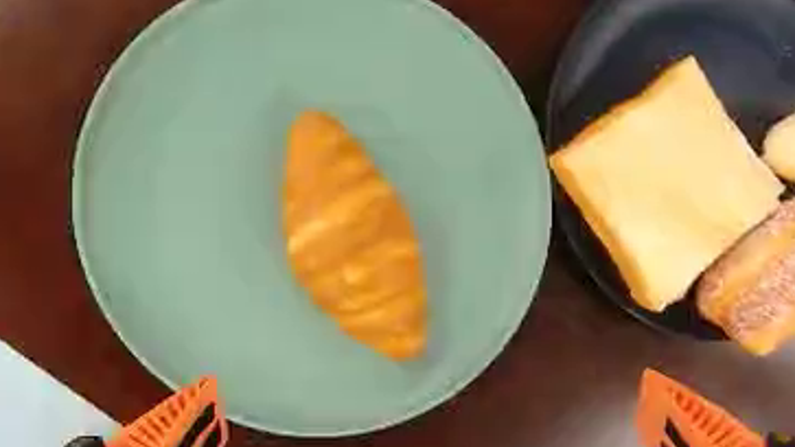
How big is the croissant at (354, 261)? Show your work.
Real span ≈ 12.1 cm
Edge pixels: (331, 117), (368, 344)
Span in the image = √((368 - 331)² + (344 - 117)²) = 230 px
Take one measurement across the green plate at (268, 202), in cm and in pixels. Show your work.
Real span ≈ 25.2 cm
Edge pixels: (73, 202), (548, 202)
Span in the image = 548 - 73 = 475 px
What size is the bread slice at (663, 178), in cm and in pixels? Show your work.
Real span ≈ 10.8 cm
Edge pixels: (614, 108), (717, 255)
Span in the image = √((717 - 614)² + (255 - 108)²) = 179 px
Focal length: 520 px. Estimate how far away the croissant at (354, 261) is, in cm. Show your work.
Distance = focal length × real span / span in the image = 520 × 12.1 / 230 = 27.4 cm
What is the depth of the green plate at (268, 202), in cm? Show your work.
Distance = focal length × real span / span in the image = 520 × 25.2 / 475 = 27.6 cm
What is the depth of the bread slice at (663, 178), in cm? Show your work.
Distance = focal length × real span / span in the image = 520 × 10.8 / 179 = 31.4 cm
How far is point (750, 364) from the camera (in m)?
0.369
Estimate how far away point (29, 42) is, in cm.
26.6
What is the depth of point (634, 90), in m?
0.338
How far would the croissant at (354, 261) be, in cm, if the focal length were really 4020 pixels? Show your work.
Distance = focal length × real span / span in the image = 4020 × 12.1 / 230 = 211.5 cm
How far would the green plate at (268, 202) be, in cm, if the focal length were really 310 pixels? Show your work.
Distance = focal length × real span / span in the image = 310 × 25.2 / 475 = 16.4 cm
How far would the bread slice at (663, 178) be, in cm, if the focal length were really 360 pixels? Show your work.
Distance = focal length × real span / span in the image = 360 × 10.8 / 179 = 21.7 cm
